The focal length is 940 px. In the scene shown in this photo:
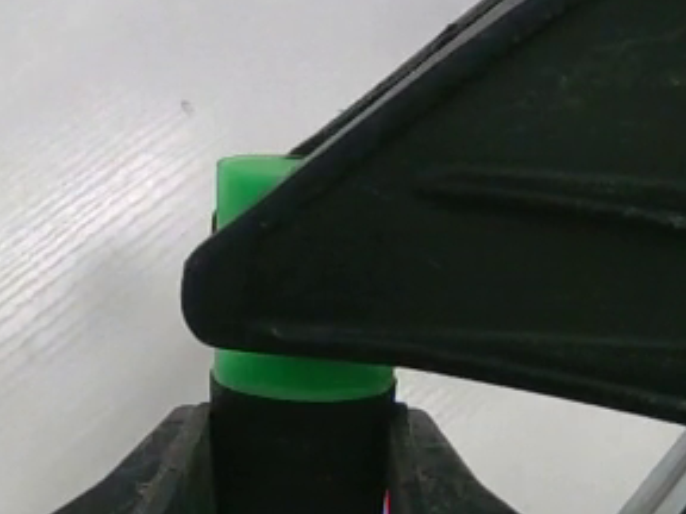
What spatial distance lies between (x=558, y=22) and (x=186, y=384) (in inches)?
9.48

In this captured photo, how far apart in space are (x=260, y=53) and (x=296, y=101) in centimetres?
2.3

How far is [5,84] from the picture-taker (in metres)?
0.321

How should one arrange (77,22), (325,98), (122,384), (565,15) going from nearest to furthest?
(565,15) → (122,384) → (77,22) → (325,98)

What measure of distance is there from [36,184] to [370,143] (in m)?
0.232

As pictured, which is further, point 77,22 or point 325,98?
point 325,98

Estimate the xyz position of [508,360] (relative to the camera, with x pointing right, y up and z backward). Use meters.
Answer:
(0.021, -0.013, -0.115)

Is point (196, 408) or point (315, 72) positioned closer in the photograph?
point (196, 408)

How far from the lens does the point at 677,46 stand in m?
0.106

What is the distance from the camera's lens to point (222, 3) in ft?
1.189

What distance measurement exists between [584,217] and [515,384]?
2.2 centimetres

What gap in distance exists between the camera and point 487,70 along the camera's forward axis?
0.109 m

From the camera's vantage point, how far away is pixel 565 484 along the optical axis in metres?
0.377

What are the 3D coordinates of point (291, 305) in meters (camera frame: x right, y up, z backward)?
(-0.007, -0.006, -0.120)

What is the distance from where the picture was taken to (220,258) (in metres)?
0.122

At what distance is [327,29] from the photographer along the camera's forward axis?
379 mm

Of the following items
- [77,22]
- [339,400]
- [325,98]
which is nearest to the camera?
[339,400]

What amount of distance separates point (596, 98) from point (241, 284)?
0.049 m

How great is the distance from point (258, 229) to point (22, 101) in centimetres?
23.2

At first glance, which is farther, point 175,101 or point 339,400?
point 175,101

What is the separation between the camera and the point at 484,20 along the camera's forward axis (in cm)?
11.4

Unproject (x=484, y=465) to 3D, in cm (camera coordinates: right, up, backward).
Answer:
(5.6, -8.2, -36.4)

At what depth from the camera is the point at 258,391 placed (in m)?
0.128
